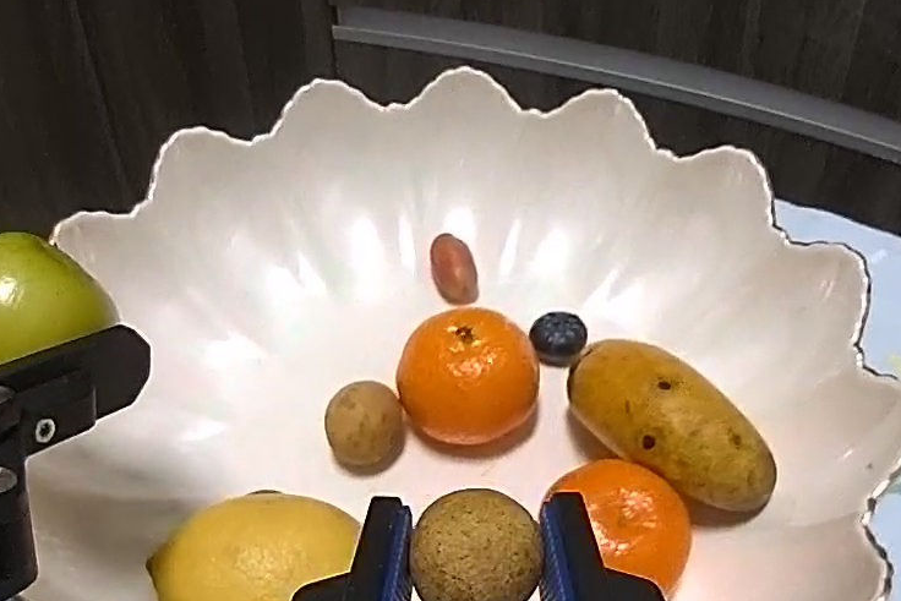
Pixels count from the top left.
**Would a person facing the camera see the lemon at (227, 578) to the left of the green apple?
A. no
B. yes**
B

**If the lemon were nudged slightly to the left from the camera's view, would the lemon and the green apple end up further apart or closer together?
A. further apart
B. closer together**
B

**Were both items moved onto the same ray from the camera without changing their distances, which would be the occluder, the green apple or the small round brown fruit at (362, 418)?
A. the green apple
B. the small round brown fruit**
A

**If each half of the frame held a separate inventory, which half's inventory, right or left, would contain the white scalloped bowl at (267, 268)?
A. left
B. right**
A

**If the picture loses rows of pixels from its bottom, does the lemon outlast the small round brown fruit at (362, 418)?
A. no
B. yes**
A

